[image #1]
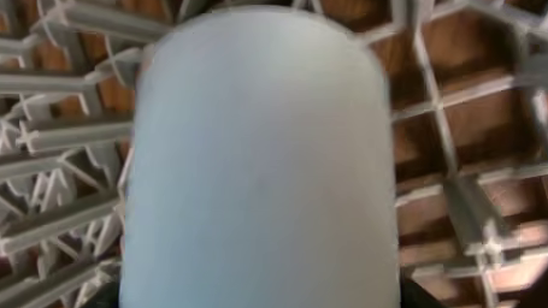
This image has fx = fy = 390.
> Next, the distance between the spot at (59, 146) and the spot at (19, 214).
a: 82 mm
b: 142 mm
b: 142 mm
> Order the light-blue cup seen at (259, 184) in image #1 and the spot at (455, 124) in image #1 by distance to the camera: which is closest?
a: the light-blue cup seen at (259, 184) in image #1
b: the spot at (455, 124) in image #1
a: the light-blue cup seen at (259, 184) in image #1
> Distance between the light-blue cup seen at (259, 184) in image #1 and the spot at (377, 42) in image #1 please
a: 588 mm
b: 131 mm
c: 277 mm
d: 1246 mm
b: 131 mm
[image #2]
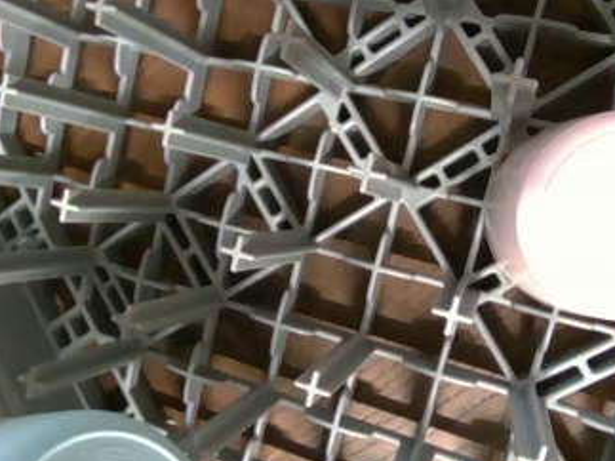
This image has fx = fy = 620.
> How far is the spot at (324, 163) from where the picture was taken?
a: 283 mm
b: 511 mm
a: 283 mm
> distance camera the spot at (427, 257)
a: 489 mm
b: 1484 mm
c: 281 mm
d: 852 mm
c: 281 mm
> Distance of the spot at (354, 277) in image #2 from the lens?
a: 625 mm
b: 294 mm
b: 294 mm
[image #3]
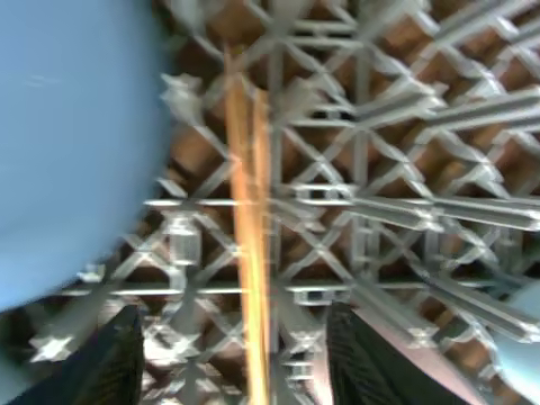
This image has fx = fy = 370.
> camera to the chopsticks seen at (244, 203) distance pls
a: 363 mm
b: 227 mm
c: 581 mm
b: 227 mm
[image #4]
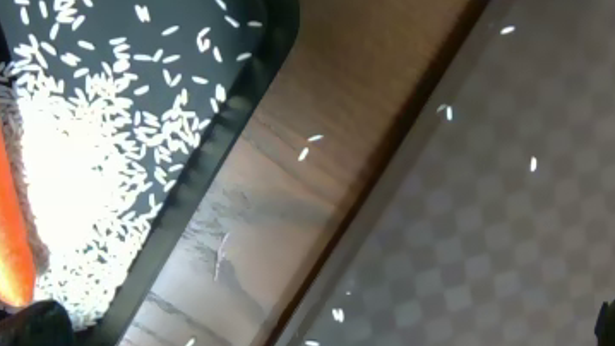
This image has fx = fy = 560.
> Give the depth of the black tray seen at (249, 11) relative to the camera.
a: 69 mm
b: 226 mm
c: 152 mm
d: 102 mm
b: 226 mm
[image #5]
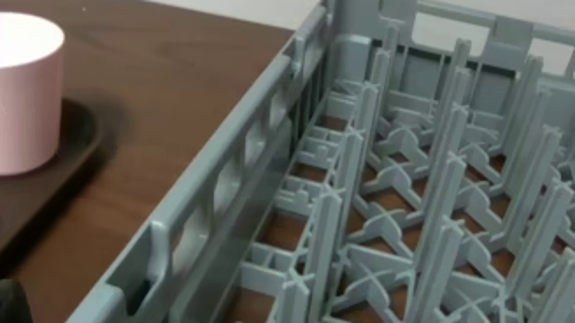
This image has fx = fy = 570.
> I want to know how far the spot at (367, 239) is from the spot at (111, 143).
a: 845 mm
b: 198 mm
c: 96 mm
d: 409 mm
b: 198 mm
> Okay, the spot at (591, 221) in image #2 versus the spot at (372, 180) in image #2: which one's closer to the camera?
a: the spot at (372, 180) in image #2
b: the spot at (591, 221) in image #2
b: the spot at (591, 221) in image #2
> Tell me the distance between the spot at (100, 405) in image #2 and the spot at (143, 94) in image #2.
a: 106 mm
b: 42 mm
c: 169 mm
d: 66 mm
c: 169 mm
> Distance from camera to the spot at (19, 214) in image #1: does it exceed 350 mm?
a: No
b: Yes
a: No
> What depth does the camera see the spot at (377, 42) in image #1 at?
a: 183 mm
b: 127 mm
a: 183 mm
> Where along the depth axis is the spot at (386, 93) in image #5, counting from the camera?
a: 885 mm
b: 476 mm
b: 476 mm
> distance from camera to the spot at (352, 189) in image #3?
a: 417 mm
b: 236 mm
b: 236 mm
